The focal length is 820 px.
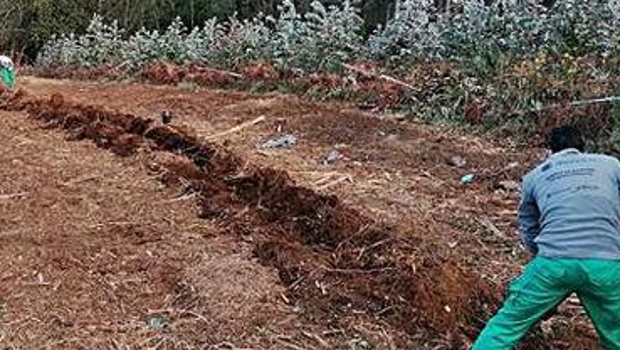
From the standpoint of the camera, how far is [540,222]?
13.5ft

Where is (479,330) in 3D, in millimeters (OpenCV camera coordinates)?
(898, 847, 4823)

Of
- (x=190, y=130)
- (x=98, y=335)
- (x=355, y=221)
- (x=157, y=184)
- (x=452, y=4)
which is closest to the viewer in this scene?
(x=98, y=335)

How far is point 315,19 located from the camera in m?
13.8

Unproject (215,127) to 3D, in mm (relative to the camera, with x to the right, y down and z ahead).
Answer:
(-1193, -603, 10301)

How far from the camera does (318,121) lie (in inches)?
410

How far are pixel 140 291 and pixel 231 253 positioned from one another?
86 cm

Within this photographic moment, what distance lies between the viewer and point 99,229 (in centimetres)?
618

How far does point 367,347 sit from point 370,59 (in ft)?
29.8

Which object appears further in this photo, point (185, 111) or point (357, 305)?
point (185, 111)

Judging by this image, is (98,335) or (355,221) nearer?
(98,335)

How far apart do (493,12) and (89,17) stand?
72.2ft

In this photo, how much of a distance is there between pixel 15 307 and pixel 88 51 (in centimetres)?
1642

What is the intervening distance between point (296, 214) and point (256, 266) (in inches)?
41.6

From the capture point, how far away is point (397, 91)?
1135 centimetres

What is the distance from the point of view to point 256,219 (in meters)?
6.41

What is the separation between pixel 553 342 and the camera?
451 cm

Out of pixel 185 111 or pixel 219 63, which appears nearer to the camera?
pixel 185 111

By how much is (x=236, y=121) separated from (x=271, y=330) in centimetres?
622

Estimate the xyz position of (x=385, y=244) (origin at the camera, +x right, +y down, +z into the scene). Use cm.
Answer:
(48, 47, 580)

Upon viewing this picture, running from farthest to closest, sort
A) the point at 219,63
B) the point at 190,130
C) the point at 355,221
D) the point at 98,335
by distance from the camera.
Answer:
the point at 219,63 → the point at 190,130 → the point at 355,221 → the point at 98,335

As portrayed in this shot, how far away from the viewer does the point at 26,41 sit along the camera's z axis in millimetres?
30426

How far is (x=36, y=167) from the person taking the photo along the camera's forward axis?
806 centimetres
